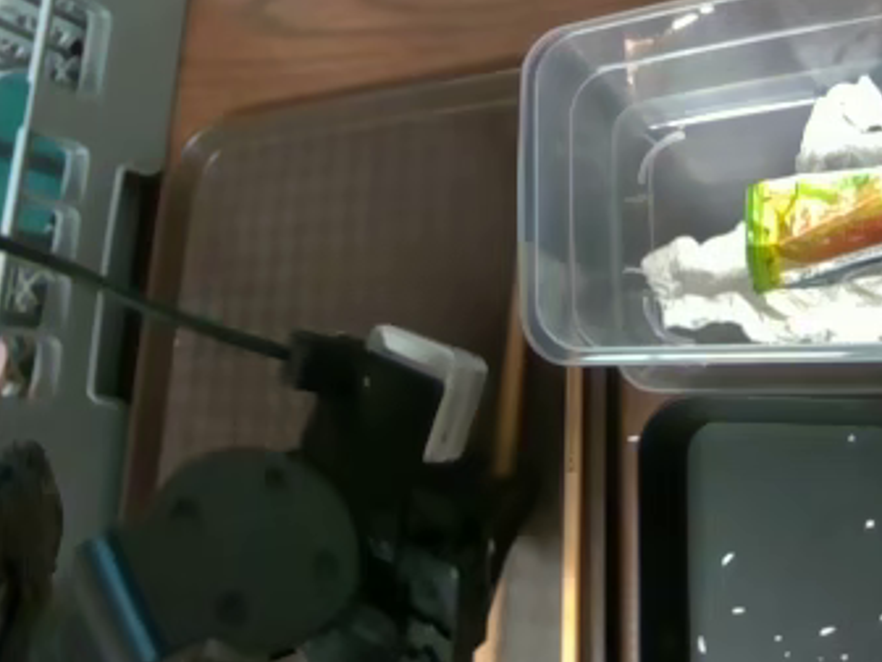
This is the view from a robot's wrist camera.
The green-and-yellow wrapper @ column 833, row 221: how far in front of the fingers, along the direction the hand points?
22.9 centimetres
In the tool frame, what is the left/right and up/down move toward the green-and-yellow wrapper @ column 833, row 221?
Right 14.1 centimetres; down 7.2 centimetres
